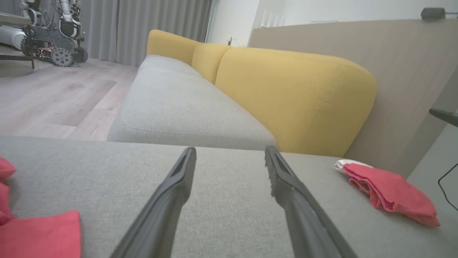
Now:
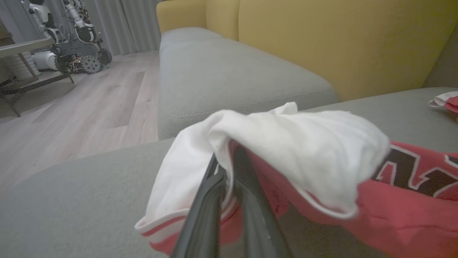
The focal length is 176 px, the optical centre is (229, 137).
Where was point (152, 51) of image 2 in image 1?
[132, 66]
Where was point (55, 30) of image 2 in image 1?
[36, 13]
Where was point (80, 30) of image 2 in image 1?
[64, 23]
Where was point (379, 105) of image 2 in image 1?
[299, 159]
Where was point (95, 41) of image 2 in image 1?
[76, 38]
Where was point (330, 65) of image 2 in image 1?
[277, 123]
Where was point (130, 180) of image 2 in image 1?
[63, 163]
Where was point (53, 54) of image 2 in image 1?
[23, 34]
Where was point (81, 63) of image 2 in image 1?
[51, 52]
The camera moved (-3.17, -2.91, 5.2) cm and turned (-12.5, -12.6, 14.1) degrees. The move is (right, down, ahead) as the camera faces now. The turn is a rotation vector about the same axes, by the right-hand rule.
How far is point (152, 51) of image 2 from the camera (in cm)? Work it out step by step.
In image 1: (132, 66)
Lens distortion: small
Corrected for the turn = (132, 66) rotated by (12.5, 12.6, -14.1) degrees = (152, 50)
Parallax in y = 50 - 51 = -1 px, too small to triangulate
Depth by eye ≈ 294.6 cm
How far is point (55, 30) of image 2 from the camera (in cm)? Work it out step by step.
In image 1: (36, 13)
Lens distortion: too large to triangulate
Depth by eye ≈ 225.8 cm
